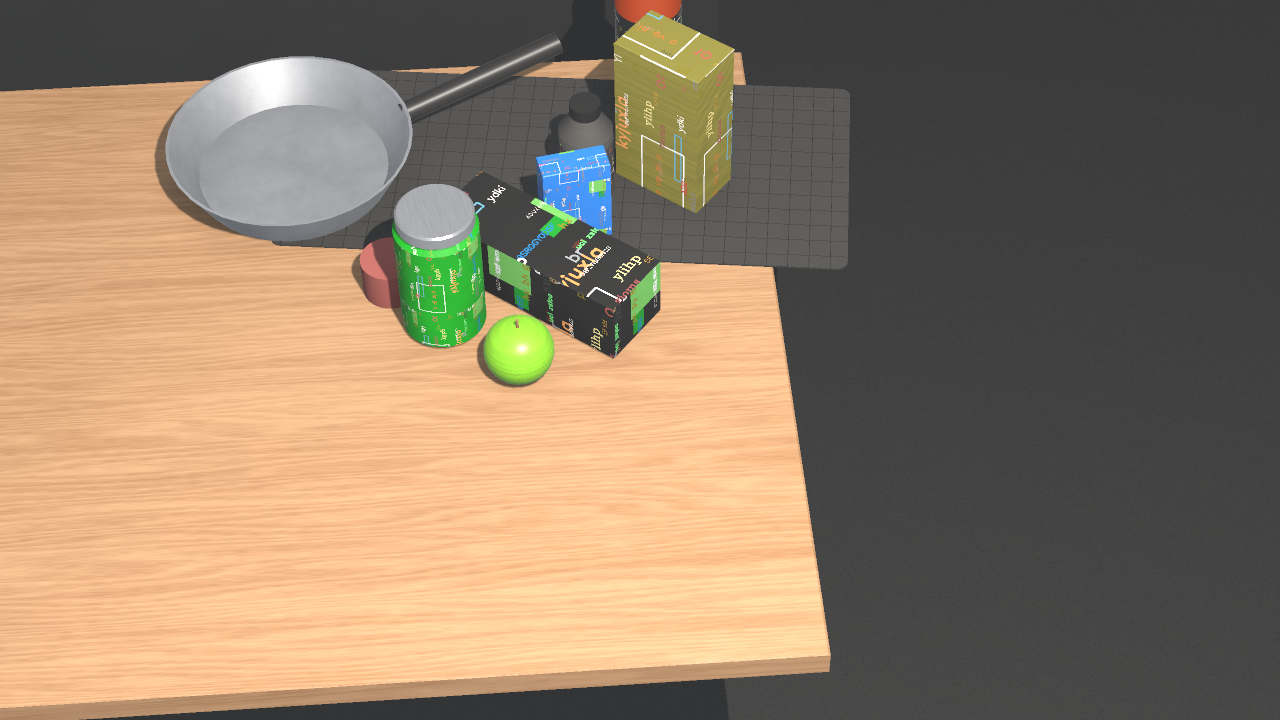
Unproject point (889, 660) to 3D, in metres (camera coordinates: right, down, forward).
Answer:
(0.306, 0.368, 3.020)

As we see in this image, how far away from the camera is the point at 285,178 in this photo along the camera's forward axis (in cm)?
242.0

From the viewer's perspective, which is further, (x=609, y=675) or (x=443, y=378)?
(x=443, y=378)

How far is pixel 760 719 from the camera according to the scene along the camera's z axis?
116.71 inches

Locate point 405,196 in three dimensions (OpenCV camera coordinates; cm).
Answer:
(-21.0, -14.6, 220.5)

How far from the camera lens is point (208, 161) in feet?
7.993

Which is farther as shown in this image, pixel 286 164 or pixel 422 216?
pixel 286 164

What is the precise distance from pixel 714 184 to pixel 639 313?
0.193 m

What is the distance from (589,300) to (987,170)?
4.866 ft

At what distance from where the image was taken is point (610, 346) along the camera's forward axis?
7.399ft

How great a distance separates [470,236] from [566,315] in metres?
0.130

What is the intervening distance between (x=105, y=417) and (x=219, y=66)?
2.687 ft

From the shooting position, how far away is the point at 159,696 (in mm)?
2027

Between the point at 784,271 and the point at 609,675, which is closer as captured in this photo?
the point at 609,675

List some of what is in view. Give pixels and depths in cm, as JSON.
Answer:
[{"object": "box", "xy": [578, 185], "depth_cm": 231.0}]

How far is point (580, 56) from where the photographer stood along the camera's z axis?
2968mm

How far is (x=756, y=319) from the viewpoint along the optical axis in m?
2.299

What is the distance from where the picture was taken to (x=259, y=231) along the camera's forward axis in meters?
2.342
